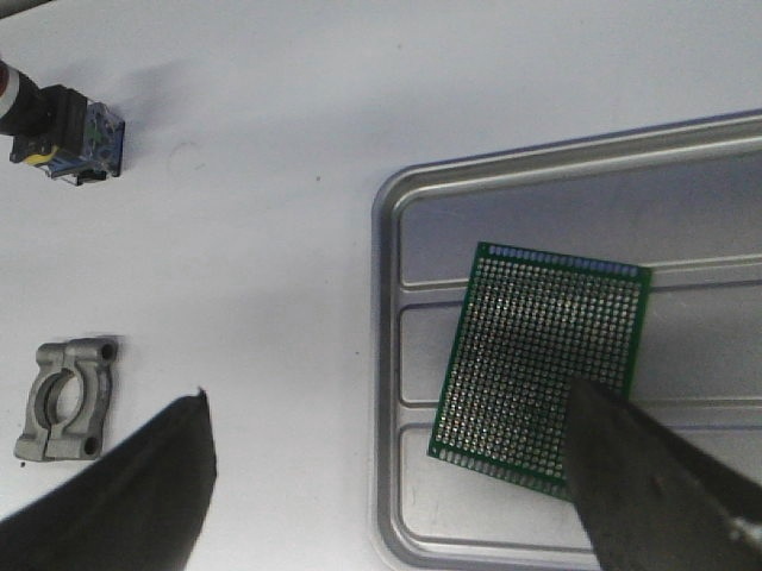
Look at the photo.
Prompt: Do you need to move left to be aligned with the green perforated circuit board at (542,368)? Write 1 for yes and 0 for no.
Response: 0

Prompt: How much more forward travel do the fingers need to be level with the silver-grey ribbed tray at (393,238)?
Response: 5 in

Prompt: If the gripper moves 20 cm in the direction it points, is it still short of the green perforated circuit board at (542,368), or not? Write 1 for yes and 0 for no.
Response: 0

